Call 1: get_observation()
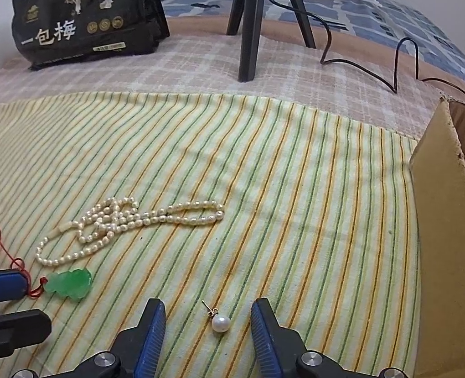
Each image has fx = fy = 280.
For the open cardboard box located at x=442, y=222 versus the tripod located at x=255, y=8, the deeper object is the tripod.
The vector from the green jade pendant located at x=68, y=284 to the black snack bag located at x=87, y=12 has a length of 34.2cm.
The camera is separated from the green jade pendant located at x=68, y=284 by 12.4cm.
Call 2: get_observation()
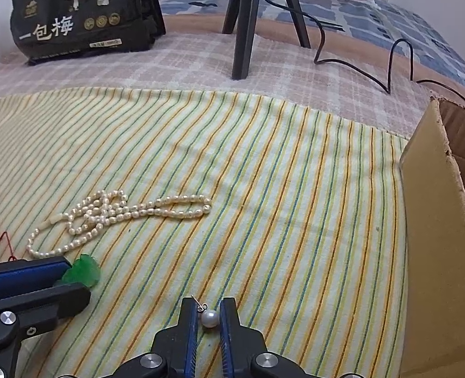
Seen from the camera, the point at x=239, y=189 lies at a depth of 16.5cm.
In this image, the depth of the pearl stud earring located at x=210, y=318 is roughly 11.4cm.
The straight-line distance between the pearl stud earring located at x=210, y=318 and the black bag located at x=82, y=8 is 39.3cm.
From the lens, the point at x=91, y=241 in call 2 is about 14.1cm away.
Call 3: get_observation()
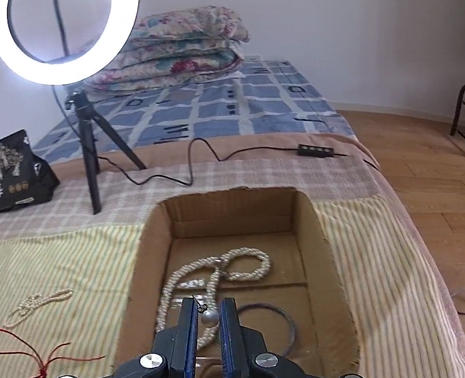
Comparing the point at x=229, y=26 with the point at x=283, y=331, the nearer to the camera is the point at x=283, y=331.
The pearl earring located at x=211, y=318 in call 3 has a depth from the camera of 24.5cm.
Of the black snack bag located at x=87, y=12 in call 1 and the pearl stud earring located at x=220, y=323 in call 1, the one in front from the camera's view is the pearl stud earring.
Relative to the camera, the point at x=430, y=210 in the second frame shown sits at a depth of 11.7cm.
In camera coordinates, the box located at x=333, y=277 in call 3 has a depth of 22.0cm.
